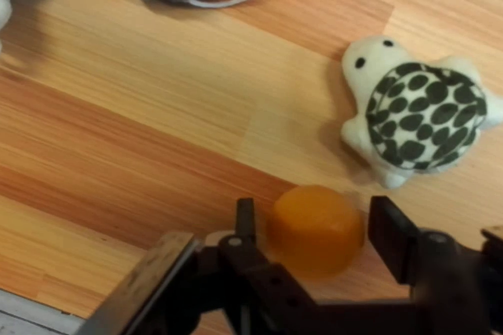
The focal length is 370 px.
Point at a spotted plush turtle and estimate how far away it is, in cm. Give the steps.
Pixel: (424, 117)
Opposite edges: (353, 42), (459, 160)
Span in pixels = √((459 - 353)² + (160 - 42)²) = 159 px
True span ≈ 6.6 cm
Distance = focal length × true span / span in pixels = 370 × 6.6 / 159 = 15.4 cm
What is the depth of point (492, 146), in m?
0.181
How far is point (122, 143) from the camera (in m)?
0.186
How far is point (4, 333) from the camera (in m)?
0.193
